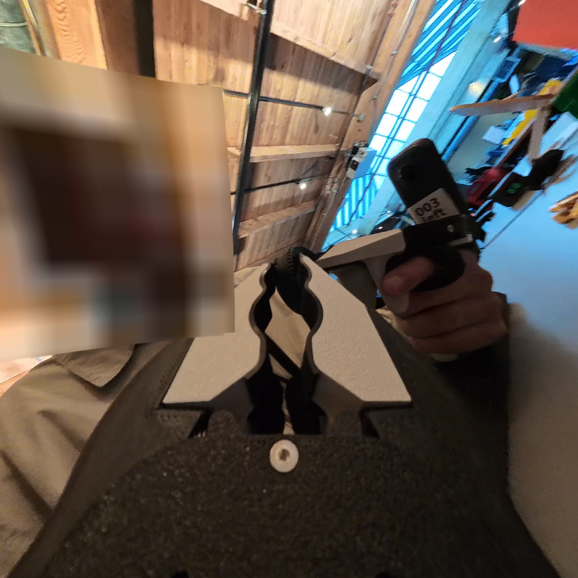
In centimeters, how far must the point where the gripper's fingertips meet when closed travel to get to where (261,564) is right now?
12.9

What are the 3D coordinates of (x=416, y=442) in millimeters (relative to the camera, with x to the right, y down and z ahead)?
(29, 35, 55)

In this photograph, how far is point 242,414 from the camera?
7.2 cm

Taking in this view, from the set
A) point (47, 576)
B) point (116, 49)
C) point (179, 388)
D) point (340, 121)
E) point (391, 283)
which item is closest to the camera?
point (47, 576)

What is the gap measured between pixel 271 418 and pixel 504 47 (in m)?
7.524

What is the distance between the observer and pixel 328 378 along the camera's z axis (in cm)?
6.9

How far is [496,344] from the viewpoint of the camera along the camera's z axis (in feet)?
0.750

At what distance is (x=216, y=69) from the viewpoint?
246.0 cm

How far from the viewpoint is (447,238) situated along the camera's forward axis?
17.4 cm

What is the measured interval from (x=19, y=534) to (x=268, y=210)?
4.844m

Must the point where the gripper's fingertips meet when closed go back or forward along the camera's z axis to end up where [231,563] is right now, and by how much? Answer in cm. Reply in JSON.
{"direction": "back", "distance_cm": 11.5}

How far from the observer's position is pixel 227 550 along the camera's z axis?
3.8cm

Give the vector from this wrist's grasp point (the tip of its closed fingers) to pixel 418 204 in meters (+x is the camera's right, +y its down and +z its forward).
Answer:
(0.131, -0.070, 0.092)

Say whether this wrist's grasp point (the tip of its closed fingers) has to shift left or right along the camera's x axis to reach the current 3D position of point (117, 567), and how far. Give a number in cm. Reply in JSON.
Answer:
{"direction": "left", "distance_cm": 2.5}

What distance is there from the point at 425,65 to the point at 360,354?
23.908 feet

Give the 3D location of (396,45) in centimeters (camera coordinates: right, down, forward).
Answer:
(171.0, -388.4, 386.5)

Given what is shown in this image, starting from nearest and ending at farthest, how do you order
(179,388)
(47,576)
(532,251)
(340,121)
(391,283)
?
(47,576) → (179,388) → (391,283) → (532,251) → (340,121)

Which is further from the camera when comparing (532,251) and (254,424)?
(532,251)

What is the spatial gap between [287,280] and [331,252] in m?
0.043

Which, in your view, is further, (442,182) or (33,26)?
(33,26)

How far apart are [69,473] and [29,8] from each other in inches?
75.93

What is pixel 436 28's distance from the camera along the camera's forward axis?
4.542 m

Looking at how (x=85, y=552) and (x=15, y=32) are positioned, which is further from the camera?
(x=15, y=32)

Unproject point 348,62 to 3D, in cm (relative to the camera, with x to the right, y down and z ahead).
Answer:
(83.7, -318.6, 341.5)

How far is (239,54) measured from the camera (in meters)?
2.514

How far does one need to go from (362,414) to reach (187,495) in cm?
4.2

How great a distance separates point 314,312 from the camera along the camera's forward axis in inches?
3.96
